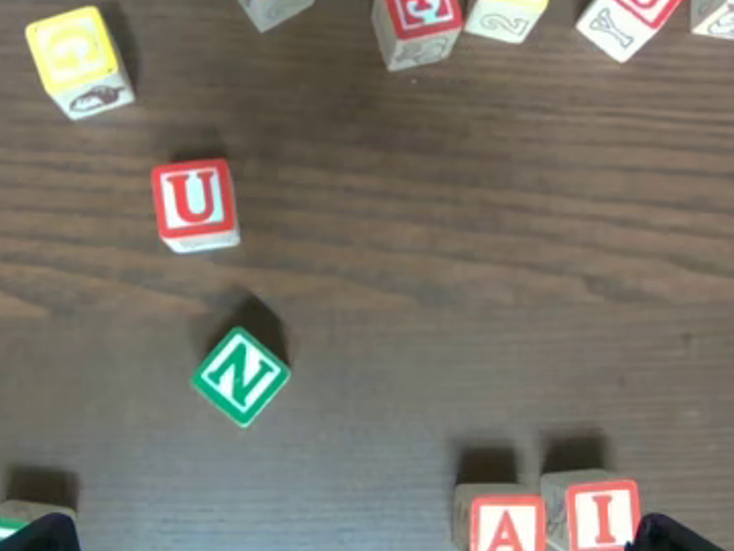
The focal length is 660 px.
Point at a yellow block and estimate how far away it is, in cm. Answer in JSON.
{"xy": [70, 43], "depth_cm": 26.2}
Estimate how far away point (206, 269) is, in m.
0.291
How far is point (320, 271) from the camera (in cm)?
29.5
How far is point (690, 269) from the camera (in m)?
0.309
